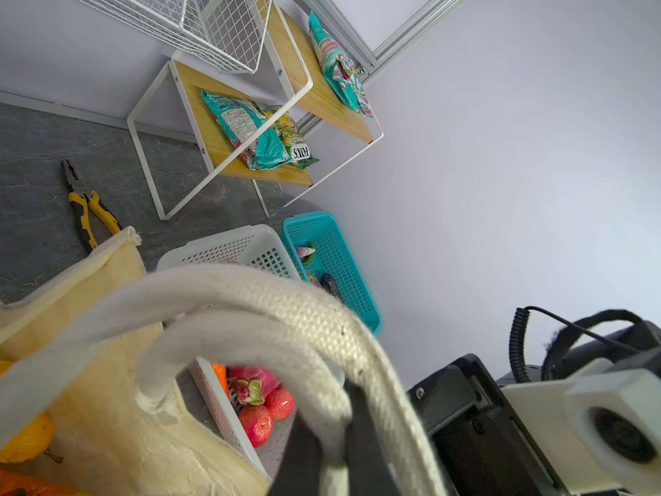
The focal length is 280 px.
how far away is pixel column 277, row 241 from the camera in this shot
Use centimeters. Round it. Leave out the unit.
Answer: 58
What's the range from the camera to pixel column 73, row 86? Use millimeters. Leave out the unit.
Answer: 443
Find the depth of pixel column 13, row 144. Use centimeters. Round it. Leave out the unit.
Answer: 38
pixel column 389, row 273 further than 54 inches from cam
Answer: No
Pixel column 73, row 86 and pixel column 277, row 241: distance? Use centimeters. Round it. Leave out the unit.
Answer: 41
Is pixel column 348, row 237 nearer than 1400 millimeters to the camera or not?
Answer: Yes
